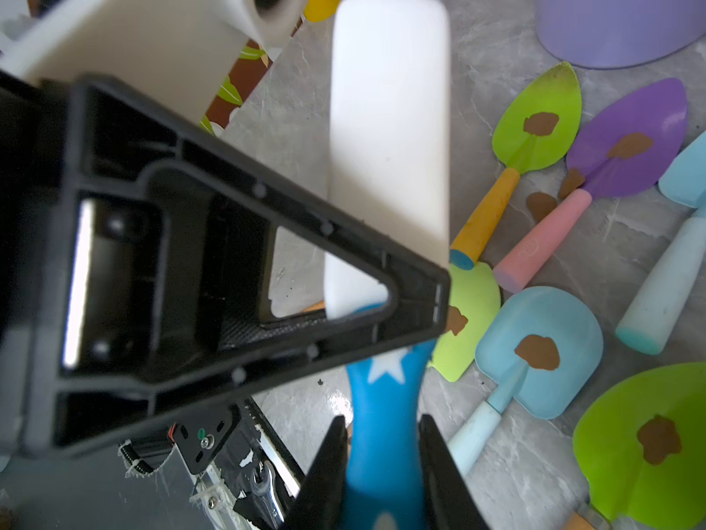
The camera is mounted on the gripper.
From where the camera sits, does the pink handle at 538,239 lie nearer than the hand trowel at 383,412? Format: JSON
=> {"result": false}
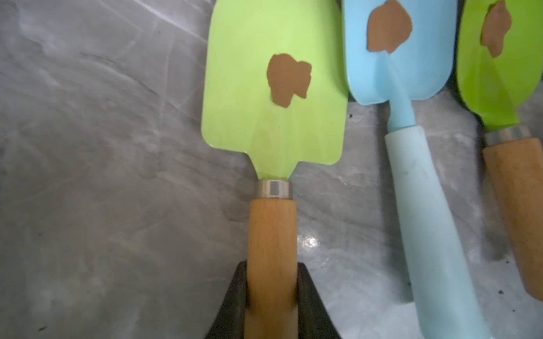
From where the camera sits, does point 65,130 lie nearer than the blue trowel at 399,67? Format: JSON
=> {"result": true}
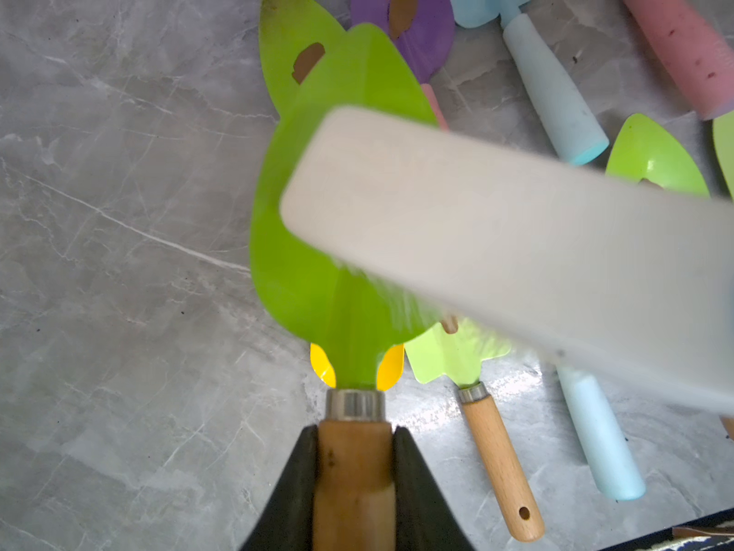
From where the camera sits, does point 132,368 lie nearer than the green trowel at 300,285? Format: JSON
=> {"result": false}
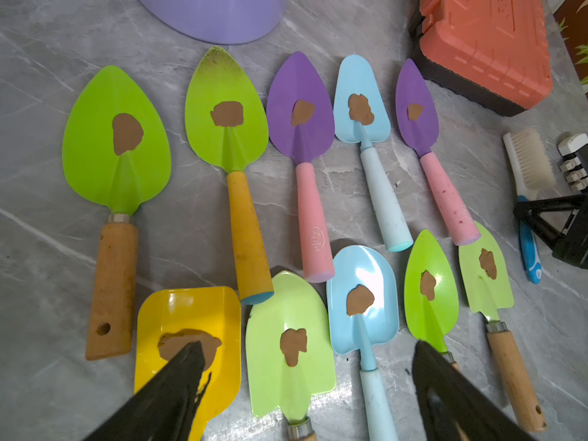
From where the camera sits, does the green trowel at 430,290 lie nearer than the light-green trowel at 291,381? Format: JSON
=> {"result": false}
